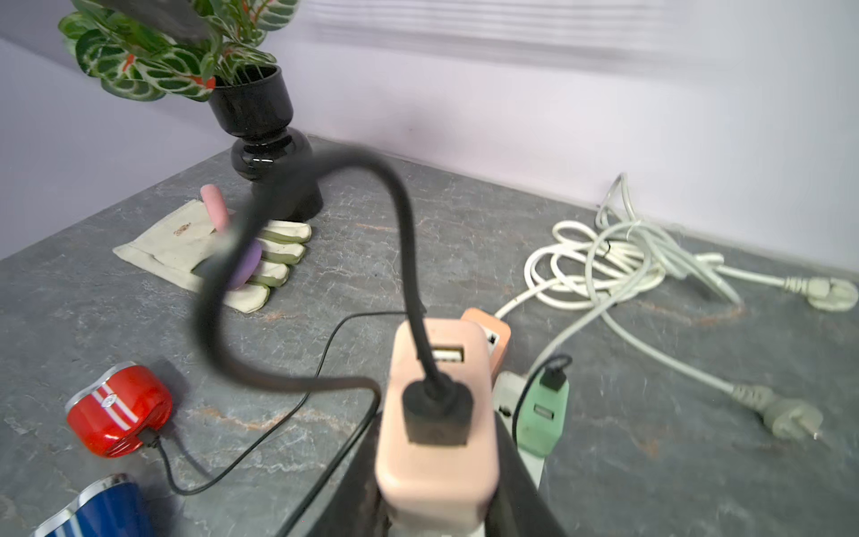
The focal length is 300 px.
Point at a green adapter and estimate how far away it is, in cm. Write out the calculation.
Position in the image: (541, 415)
Endpoints: (533, 454), (553, 369)
Apparent size = √((553 - 533)² + (454 - 369)²) = 87 px
Real size ≈ 5.9 cm
Depth = focal length · real size / apparent size = 300 · 5.9 / 87 = 20.3 cm
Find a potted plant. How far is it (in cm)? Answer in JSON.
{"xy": [213, 68], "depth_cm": 27.4}
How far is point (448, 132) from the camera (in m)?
0.552
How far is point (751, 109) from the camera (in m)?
0.347
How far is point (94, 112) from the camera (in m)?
0.474
